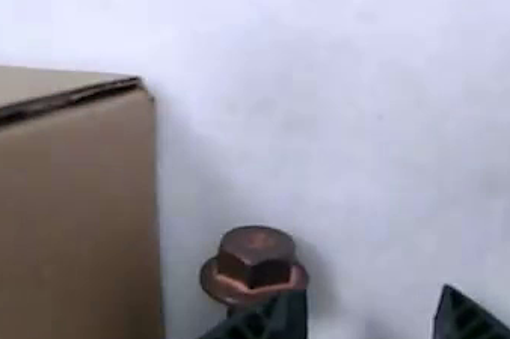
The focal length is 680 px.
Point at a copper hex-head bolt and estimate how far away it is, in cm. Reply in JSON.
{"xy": [255, 265], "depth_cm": 13.0}
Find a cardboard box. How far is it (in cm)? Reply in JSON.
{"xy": [47, 149], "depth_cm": 10.6}
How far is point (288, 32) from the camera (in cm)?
12.9
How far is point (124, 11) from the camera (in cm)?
13.4
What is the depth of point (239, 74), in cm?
13.3
